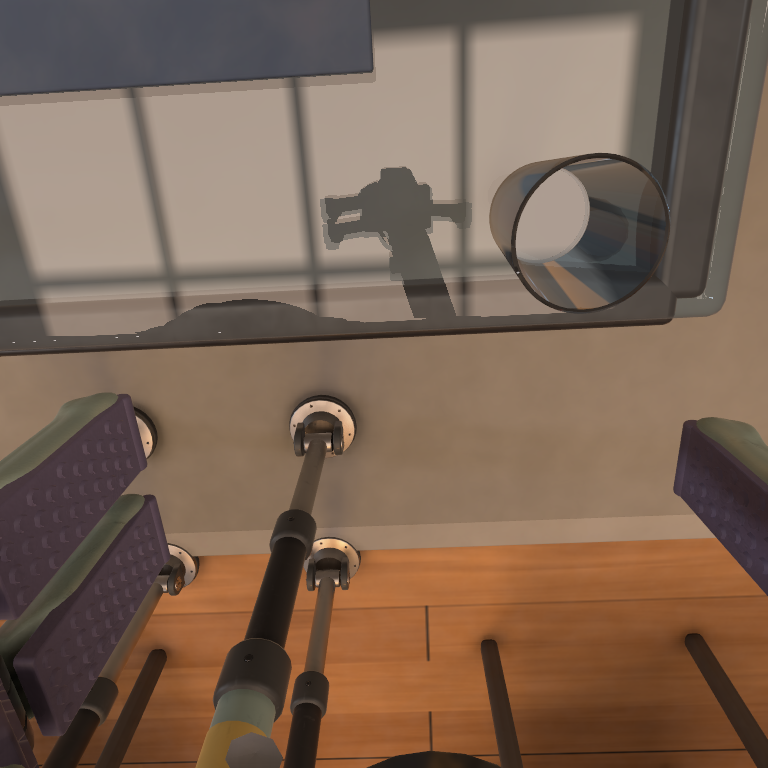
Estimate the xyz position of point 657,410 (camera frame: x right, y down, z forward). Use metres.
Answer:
(0.397, 0.038, 0.826)

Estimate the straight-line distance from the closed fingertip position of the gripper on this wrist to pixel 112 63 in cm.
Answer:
29.7

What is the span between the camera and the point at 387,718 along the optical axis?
1103 mm

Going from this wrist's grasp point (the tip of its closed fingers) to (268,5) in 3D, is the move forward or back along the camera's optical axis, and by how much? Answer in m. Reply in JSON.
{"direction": "forward", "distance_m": 0.161}

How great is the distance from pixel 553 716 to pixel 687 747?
285mm

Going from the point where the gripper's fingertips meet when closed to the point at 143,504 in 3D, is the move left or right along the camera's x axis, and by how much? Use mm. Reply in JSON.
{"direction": "left", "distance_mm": 61}

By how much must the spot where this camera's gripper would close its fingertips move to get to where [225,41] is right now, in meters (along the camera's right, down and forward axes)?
(-0.089, -0.199, 0.167)

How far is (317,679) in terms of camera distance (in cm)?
70.3

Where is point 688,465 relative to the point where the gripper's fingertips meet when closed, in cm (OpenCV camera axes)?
(6.0, -0.1, -0.7)

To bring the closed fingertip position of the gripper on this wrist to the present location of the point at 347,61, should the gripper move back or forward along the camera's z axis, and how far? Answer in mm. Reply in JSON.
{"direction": "forward", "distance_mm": 170}

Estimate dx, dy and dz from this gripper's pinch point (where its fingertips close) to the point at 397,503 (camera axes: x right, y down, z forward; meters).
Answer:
(0.015, 0.168, 0.762)

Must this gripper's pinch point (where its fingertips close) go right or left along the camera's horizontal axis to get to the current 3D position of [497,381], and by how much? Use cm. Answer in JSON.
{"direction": "right", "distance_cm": 15.6}

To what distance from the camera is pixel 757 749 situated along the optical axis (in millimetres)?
811

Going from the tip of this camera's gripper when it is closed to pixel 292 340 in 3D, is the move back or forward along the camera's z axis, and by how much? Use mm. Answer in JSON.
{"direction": "forward", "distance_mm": 252}

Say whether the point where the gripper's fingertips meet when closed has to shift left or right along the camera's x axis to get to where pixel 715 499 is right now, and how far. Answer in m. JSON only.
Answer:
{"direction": "right", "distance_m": 0.060}

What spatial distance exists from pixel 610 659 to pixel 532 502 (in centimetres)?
39.3

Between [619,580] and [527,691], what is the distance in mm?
295

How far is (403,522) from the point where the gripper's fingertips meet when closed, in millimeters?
802

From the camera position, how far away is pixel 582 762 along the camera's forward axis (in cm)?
114.3

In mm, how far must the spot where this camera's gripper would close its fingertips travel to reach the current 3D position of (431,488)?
767
